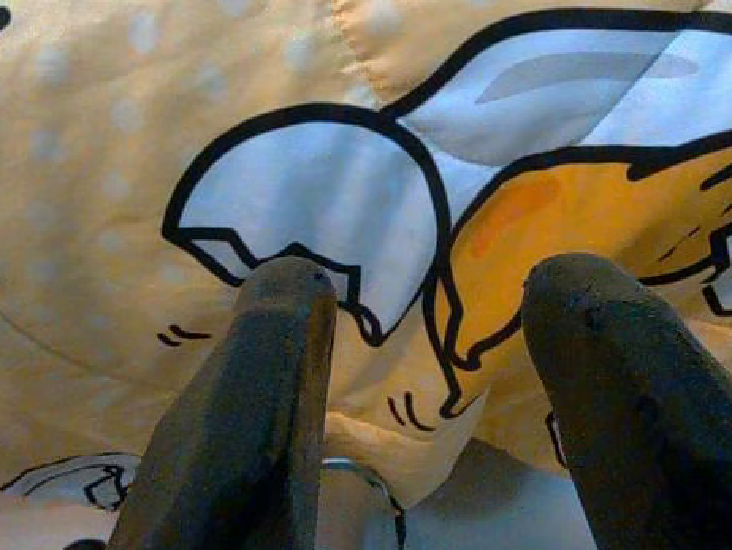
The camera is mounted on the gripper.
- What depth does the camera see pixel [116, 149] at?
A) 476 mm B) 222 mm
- B) 222 mm
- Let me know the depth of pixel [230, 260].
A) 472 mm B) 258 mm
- B) 258 mm
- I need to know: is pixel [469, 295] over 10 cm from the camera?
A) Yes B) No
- A) Yes
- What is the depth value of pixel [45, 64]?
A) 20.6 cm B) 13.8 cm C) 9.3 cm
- A) 20.6 cm
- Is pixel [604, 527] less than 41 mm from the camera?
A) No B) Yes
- A) No
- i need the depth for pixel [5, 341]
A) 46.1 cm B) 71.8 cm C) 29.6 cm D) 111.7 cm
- C) 29.6 cm
